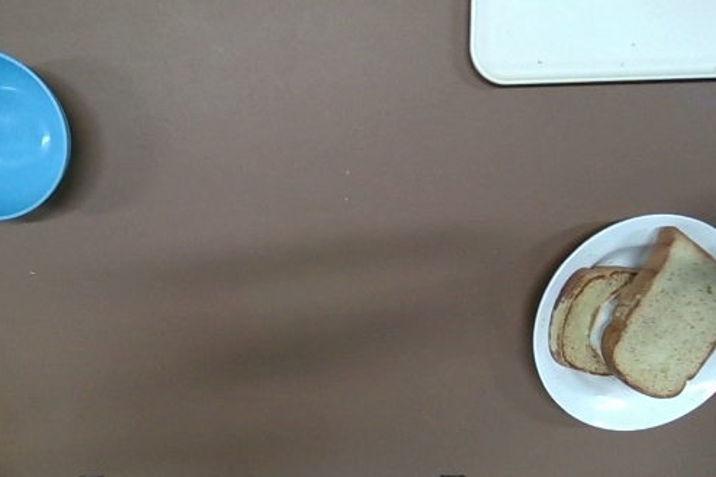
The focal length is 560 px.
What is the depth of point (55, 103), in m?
0.441
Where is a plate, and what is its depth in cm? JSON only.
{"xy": [600, 400], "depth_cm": 57.4}
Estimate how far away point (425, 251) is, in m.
0.543
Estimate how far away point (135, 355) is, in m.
0.551
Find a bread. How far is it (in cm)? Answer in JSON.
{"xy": [674, 313], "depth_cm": 51.5}
